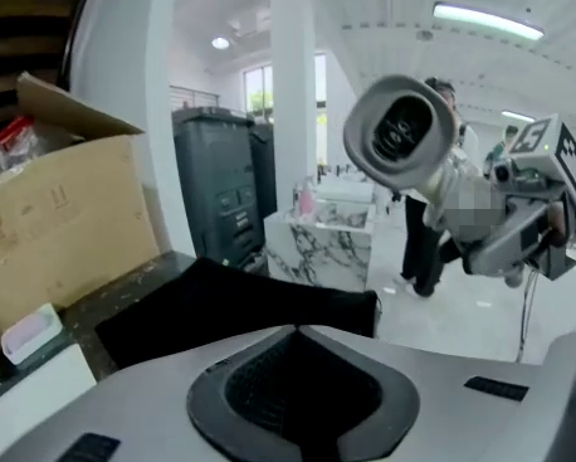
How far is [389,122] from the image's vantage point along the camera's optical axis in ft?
0.321

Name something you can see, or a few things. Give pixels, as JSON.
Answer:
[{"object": "black cloth bag", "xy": [237, 305]}]

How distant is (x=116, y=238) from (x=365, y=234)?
28.46 inches

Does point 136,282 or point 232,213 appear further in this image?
point 232,213

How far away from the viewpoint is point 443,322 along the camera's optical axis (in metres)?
1.100

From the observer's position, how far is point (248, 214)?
47.61 inches

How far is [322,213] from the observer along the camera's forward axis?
1.154 meters

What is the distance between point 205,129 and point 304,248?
29.54 inches

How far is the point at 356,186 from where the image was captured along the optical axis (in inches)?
60.77

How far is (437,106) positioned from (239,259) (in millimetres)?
1184

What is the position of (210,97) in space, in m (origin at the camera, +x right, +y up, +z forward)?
(-2.340, 4.019, 4.853)

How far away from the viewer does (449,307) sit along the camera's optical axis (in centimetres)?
121.1

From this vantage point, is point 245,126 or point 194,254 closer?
point 194,254

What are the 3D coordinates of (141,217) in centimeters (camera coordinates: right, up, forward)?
(-32.9, 3.2, 36.9)

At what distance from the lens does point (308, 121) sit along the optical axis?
113.1cm

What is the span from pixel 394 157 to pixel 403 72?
4751 mm

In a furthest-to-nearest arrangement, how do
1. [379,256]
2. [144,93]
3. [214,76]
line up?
1. [214,76]
2. [379,256]
3. [144,93]

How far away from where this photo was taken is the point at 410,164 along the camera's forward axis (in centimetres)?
9.9
